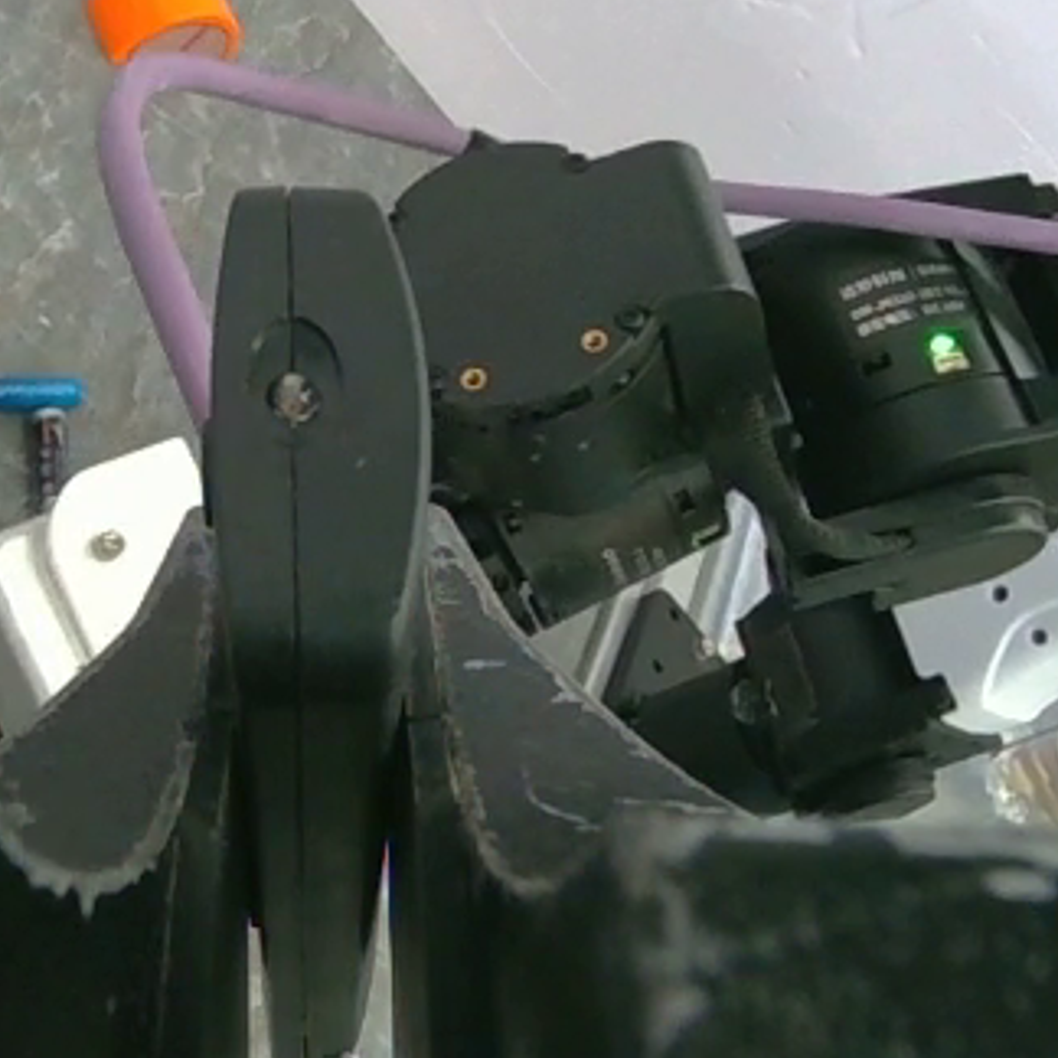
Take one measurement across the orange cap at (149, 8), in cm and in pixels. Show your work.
True size ≈ 6.1 cm
Endpoints: (86, 12), (230, 4)
Size in pixels = √((230 - 86)² + (12 - 4)²) = 144 px
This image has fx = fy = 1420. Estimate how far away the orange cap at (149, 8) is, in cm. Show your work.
Depth = focal length × true size / size in pixels = 1420 × 6.1 / 144 = 60.2 cm
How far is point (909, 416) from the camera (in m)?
0.29
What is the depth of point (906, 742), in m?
0.49
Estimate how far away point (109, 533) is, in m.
0.25
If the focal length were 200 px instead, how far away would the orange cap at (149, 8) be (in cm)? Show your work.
Depth = focal length × true size / size in pixels = 200 × 6.1 / 144 = 8.5 cm
